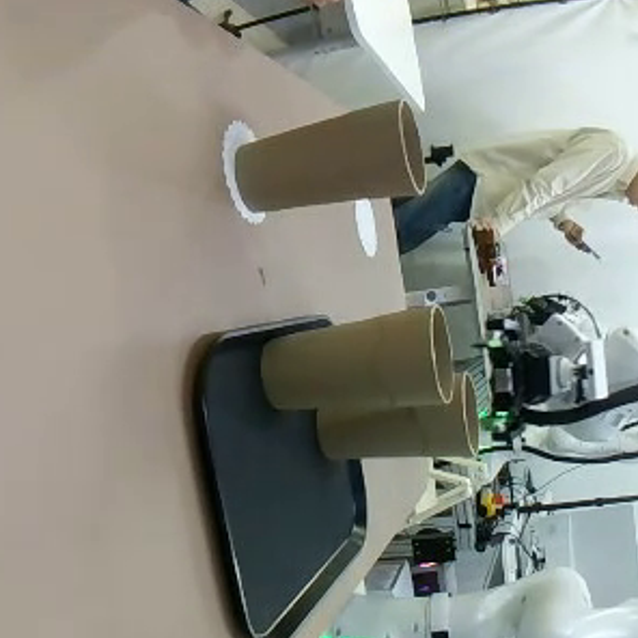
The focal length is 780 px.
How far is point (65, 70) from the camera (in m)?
0.422
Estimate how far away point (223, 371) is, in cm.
60.9
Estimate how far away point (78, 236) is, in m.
0.436
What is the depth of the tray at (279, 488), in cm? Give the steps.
Real size ≈ 26.2 cm
Edges: (252, 329), (311, 610)
Apparent size = √((311 - 252)² + (610 - 329)²) = 287 px
Distance = focal length · real size / apparent size = 780 · 26.2 / 287 = 71.2 cm
